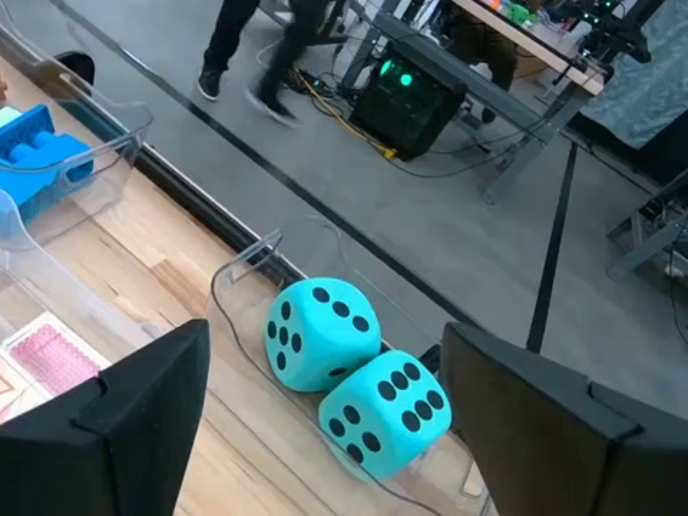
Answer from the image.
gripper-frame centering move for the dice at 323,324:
2.3 centimeters to the right, 13.5 centimeters down
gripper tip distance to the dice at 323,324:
28.9 centimeters
